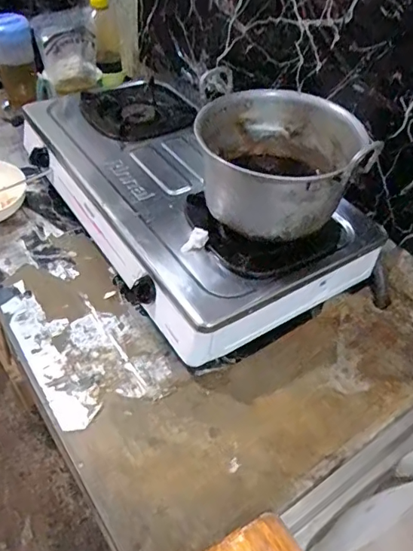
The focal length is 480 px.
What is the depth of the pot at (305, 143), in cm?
69.4
